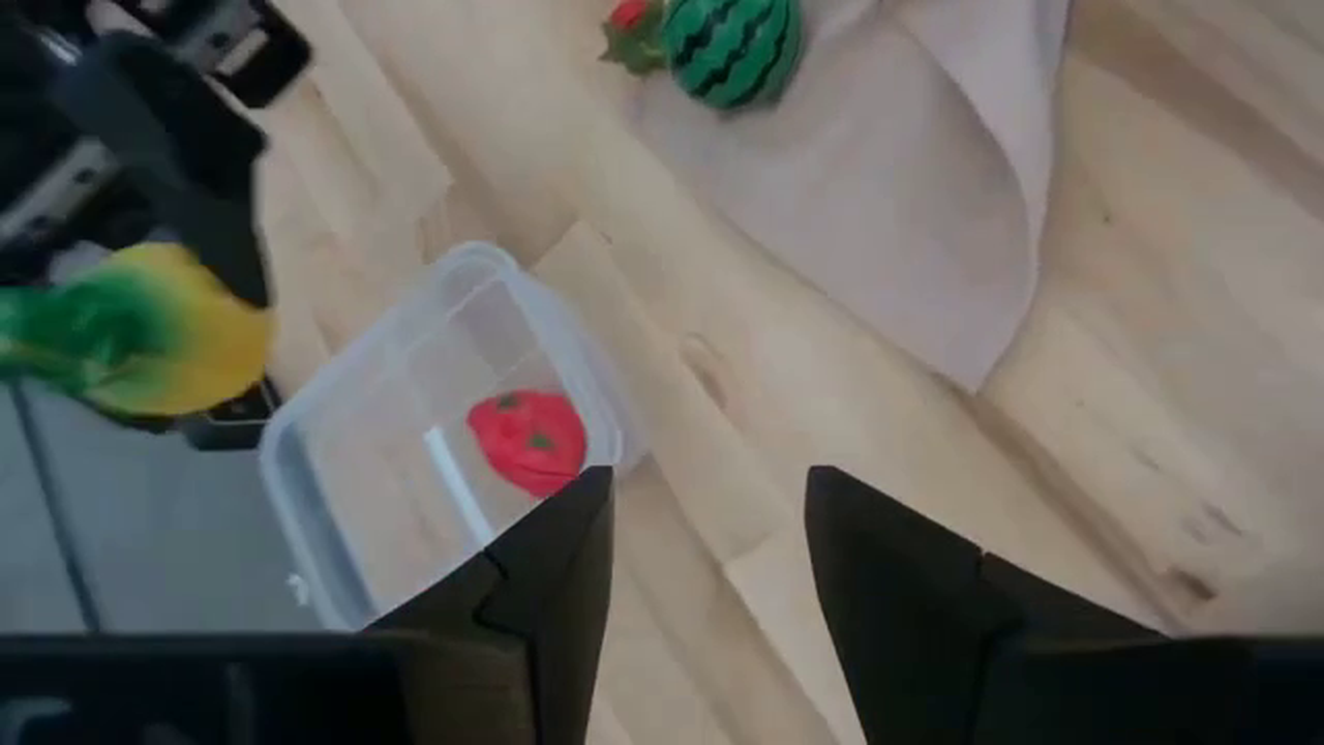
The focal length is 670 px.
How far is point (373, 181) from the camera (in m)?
0.426
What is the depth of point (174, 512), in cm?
171.9
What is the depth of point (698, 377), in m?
0.331
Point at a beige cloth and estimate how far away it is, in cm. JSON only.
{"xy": [880, 176], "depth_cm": 29.7}
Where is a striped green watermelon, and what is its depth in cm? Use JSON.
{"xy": [733, 40], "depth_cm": 27.5}
